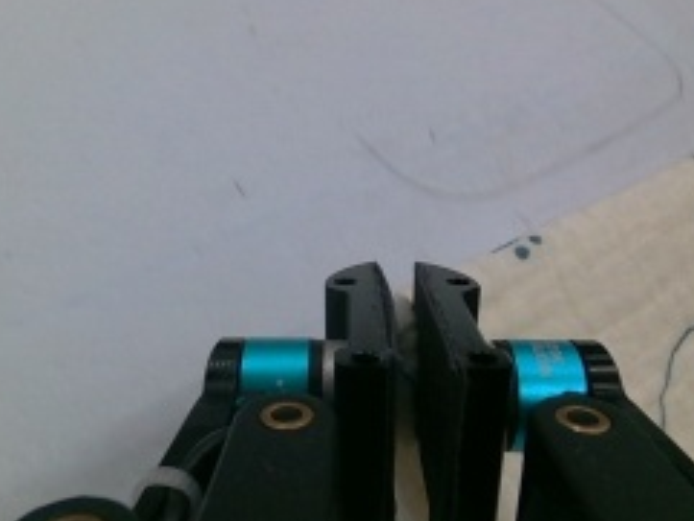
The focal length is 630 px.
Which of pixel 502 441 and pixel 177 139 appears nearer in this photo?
pixel 502 441

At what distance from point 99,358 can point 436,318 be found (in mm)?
82

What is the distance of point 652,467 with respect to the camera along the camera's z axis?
0.061 metres

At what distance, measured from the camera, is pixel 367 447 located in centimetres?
7.8

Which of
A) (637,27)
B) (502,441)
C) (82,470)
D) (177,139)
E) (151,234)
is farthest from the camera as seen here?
(637,27)

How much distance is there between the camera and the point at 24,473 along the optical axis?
0.117 meters

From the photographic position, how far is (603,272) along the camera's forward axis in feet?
0.549

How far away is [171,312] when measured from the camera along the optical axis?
5.68 inches

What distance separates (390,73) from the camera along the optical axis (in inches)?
8.47

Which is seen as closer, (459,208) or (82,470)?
(82,470)

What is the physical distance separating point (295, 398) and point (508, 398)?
2.6cm

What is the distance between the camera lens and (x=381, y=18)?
0.233 metres

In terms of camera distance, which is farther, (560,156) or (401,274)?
(560,156)

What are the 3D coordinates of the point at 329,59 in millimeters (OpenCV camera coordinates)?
(-6, -68, 214)

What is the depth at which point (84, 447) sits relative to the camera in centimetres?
12.2

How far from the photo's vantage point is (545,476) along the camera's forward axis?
6.6 centimetres

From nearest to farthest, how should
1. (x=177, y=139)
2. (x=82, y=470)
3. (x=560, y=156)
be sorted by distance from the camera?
(x=82, y=470) → (x=177, y=139) → (x=560, y=156)

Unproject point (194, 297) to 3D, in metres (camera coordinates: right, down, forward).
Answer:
(-0.036, 0.009, 0.148)

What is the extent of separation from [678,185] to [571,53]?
0.259 feet

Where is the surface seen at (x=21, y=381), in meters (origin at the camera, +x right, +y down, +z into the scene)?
(-0.068, 0.025, 0.127)

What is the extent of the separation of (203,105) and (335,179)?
1.85 inches

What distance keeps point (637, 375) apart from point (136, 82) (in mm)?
162

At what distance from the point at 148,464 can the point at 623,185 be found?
0.166m
